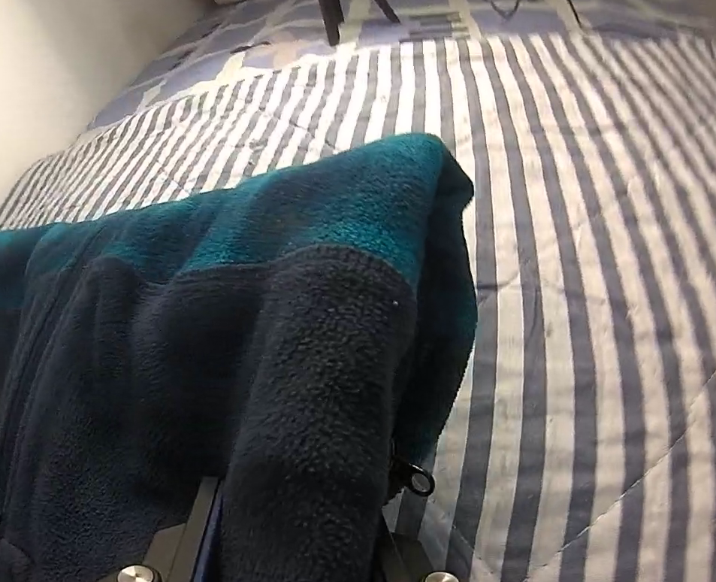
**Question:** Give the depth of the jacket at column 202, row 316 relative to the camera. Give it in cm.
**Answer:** Somewhere near 11.6 cm.

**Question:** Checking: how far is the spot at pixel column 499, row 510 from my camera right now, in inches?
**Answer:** It's about 6.2 in away.

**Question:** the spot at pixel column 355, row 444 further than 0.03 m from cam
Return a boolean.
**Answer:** true

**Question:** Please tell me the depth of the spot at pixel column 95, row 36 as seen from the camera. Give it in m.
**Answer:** 0.653 m, roughly.

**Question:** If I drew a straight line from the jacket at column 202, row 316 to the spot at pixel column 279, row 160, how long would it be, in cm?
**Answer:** I'd say 25.0 cm.

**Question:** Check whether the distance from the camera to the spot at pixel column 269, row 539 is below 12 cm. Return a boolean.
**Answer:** true

